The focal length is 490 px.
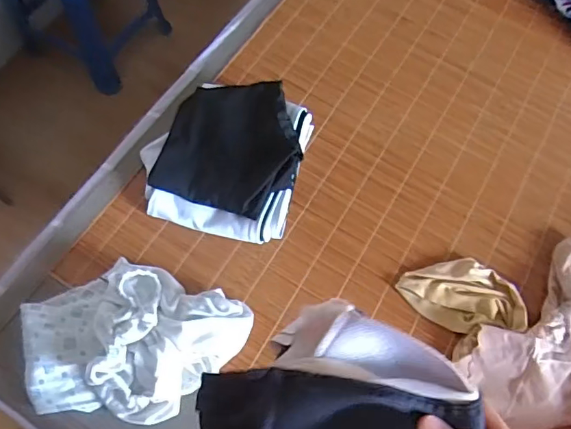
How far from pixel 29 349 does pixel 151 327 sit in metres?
0.169

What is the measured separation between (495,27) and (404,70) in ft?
0.817

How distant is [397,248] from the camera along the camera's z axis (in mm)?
805

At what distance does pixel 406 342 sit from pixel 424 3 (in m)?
0.902

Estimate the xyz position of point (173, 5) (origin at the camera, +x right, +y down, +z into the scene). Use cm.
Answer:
(-37.8, -70.7, 164.8)

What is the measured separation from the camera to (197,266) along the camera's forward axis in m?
0.774

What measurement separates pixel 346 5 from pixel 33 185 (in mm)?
1039

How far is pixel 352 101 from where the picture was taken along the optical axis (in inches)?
36.37

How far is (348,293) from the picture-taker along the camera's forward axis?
76.6 centimetres

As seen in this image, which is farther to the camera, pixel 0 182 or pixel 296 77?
pixel 0 182

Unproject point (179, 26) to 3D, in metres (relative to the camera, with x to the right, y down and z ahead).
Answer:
(-0.368, -0.649, 1.685)

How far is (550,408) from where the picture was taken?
2.278 feet

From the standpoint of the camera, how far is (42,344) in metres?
0.661

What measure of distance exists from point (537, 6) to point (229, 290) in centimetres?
90.0

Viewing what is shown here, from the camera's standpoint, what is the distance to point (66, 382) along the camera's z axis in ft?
2.197

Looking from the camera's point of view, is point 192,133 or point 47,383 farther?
point 192,133

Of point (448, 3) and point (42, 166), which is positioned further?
point (42, 166)

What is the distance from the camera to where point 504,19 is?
104.2cm

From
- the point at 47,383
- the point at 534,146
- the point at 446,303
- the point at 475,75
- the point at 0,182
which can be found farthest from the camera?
the point at 0,182

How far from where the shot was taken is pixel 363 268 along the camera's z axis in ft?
2.578

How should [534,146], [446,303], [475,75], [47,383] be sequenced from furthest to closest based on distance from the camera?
[475,75] → [534,146] → [446,303] → [47,383]

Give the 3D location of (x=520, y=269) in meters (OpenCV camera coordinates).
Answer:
(0.390, 0.091, 0.808)

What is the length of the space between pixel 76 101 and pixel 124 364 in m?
1.106
